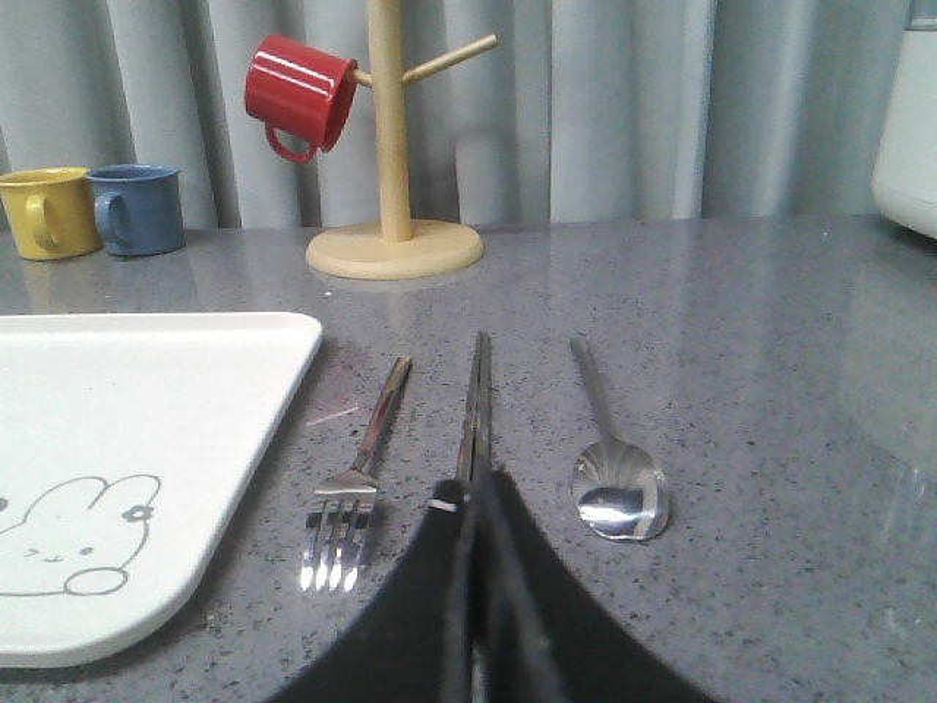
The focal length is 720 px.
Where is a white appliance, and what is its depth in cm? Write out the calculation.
Location: (908, 119)
Opposite edges: (904, 34), (904, 226)
Size in pixels = 226 - 34 = 192 px
Physical size ~ 14.6 cm
Distance = focal length * physical size / size in pixels = 720 * 14.6 / 192 = 54.8 cm
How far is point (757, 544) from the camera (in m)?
0.257
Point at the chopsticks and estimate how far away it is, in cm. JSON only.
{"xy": [479, 397], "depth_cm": 36.6}
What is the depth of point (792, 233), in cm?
63.7
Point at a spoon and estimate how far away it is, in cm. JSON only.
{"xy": [618, 491], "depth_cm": 28.2}
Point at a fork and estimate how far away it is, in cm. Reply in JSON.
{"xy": [359, 469], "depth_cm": 28.6}
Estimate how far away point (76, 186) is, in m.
0.620
